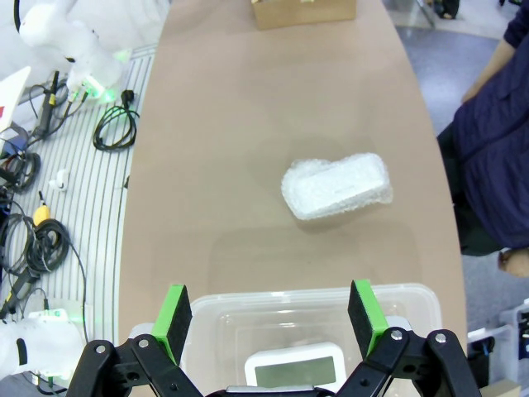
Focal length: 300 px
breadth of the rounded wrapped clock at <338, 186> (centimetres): 7.4
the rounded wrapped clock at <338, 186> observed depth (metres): 0.409
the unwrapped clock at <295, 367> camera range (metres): 0.369
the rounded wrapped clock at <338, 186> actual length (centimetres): 15.7
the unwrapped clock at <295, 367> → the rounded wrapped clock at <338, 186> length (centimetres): 25.7
